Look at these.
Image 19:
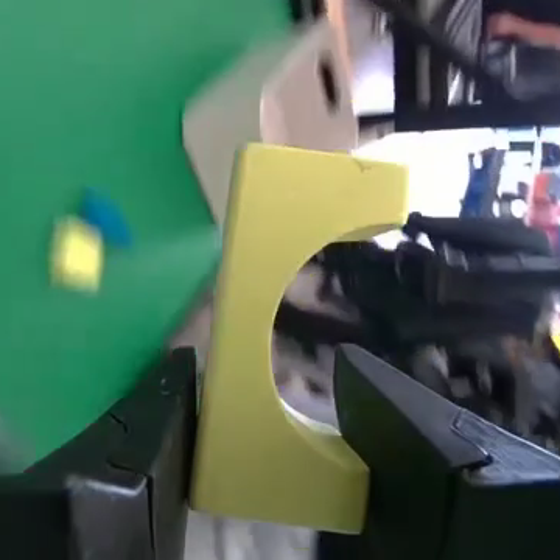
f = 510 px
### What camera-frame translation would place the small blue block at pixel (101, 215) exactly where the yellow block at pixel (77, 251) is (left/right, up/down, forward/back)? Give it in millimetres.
12 mm left / 26 mm down / 18 mm back

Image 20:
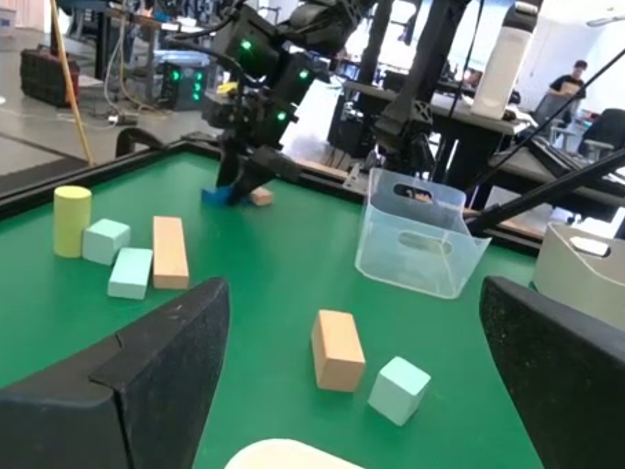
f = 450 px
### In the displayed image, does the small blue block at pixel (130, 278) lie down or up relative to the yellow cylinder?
down

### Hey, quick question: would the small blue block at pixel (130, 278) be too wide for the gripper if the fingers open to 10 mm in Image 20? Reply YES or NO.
YES

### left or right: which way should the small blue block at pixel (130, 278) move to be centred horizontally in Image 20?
right

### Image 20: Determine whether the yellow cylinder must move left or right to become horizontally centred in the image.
right

